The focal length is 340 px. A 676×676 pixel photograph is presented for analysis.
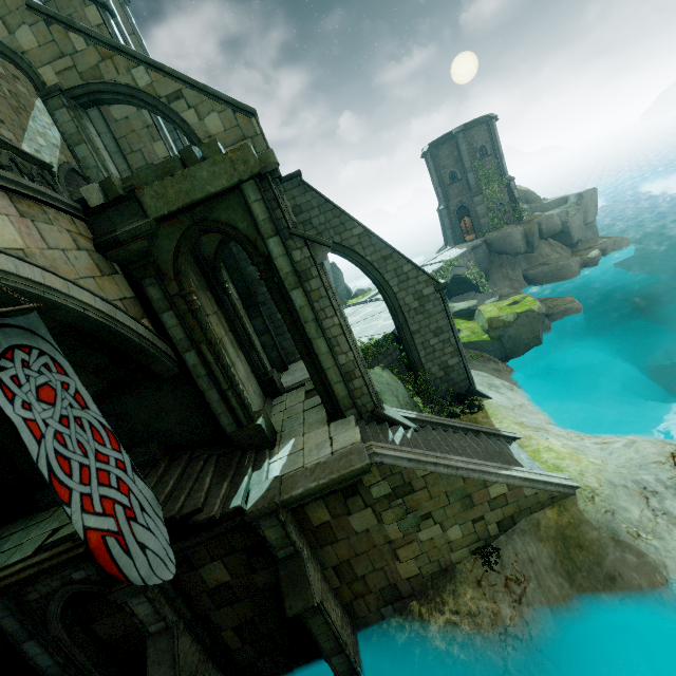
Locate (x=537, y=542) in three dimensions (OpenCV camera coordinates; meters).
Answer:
(5.17, 5.31, 8.77)

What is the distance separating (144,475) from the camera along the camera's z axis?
921 cm

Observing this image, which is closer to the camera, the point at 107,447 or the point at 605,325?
the point at 107,447

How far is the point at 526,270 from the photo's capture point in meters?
29.4

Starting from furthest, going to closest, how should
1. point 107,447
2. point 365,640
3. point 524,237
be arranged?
point 524,237, point 365,640, point 107,447

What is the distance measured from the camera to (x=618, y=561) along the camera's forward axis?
8.07 meters

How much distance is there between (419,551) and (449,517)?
1.24m

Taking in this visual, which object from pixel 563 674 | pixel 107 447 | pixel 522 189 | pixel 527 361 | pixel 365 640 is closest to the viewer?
pixel 107 447

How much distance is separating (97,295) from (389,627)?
11.2 meters

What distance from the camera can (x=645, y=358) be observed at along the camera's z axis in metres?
21.3

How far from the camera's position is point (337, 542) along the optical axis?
8648 millimetres

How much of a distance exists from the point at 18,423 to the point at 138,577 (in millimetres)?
3100

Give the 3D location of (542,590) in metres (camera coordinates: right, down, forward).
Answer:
(5.05, 6.25, 8.35)

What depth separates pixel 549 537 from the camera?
28.5 ft

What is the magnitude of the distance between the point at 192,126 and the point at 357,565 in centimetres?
1456

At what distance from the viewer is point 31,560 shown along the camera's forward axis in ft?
24.9

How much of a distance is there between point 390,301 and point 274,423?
654cm

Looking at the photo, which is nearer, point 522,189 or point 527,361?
point 527,361

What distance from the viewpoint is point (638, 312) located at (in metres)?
26.4

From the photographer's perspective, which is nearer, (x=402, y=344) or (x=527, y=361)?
(x=402, y=344)

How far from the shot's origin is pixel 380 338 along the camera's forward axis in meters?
15.2

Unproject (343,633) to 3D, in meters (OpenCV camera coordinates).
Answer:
(0.14, 7.30, 8.36)

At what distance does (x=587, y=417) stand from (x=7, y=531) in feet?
65.6
